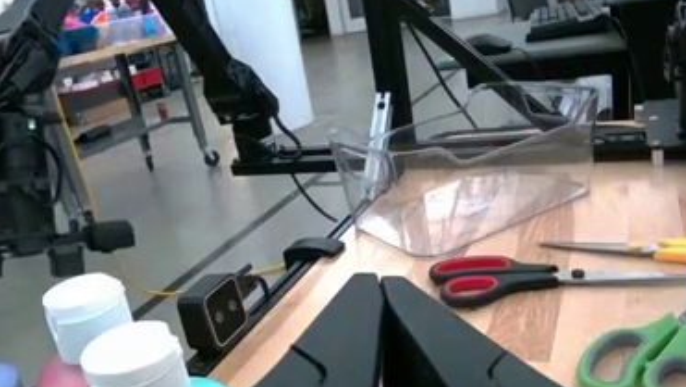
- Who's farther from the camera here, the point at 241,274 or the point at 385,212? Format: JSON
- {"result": "point at 385,212"}
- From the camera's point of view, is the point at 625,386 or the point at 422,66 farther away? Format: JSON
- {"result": "point at 422,66"}
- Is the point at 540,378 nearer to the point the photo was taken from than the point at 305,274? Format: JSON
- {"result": true}
